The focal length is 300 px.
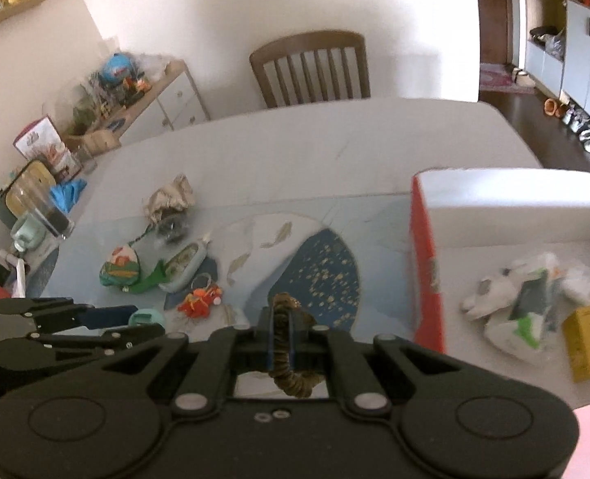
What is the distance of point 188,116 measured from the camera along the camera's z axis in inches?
46.47

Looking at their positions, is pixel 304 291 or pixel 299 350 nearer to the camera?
pixel 299 350

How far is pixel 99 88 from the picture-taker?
38.71 inches

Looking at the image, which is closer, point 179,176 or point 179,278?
point 179,278

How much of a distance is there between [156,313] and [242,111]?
130.3 centimetres

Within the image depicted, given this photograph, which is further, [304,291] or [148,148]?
[148,148]

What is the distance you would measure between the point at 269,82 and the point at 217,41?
0.307 m

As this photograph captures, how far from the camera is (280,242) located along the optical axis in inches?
15.31

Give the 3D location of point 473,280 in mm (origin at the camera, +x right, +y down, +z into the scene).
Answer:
(194, 43, 287)

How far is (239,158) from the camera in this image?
54.0 centimetres

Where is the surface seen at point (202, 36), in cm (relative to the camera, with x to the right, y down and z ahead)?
(-38.7, -87.1, 104.8)

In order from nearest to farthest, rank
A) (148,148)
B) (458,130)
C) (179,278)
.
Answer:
(179,278) < (458,130) < (148,148)

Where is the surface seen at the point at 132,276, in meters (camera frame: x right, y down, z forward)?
(-0.226, 0.052, 0.379)

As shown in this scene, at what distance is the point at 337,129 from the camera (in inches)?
20.64

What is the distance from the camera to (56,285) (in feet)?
1.496

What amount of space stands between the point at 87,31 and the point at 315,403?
1599 millimetres

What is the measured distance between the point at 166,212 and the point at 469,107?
59.6 cm

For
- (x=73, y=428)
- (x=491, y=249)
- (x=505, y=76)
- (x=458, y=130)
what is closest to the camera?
(x=73, y=428)

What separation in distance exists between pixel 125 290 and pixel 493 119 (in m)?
0.697

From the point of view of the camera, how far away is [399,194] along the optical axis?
1.291 feet

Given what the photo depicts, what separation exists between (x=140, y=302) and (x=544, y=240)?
1.767 feet

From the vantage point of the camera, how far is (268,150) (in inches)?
20.93

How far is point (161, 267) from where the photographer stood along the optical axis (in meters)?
0.377
